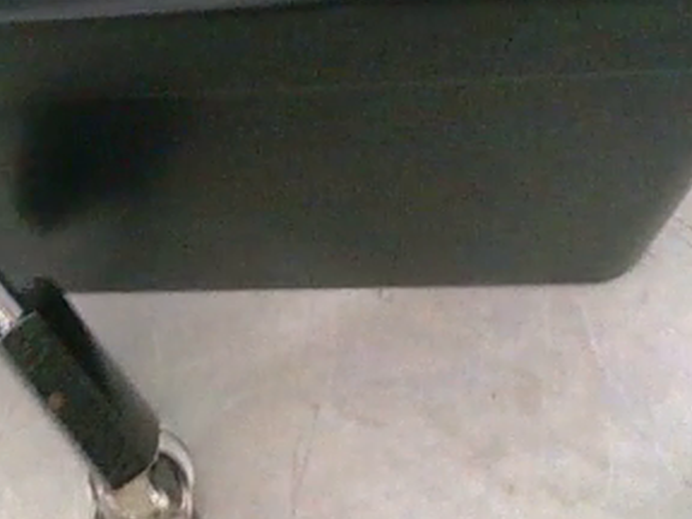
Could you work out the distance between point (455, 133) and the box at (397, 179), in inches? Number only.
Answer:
0.5
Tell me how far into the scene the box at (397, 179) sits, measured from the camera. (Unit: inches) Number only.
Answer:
5.4
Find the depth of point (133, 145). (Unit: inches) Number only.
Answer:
4.9
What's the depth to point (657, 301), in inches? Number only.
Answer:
6.8
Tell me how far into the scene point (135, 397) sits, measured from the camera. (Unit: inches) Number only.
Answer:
5.5
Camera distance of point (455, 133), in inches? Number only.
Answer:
4.9
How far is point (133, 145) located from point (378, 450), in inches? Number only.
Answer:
2.8
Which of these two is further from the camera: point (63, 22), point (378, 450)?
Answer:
point (378, 450)
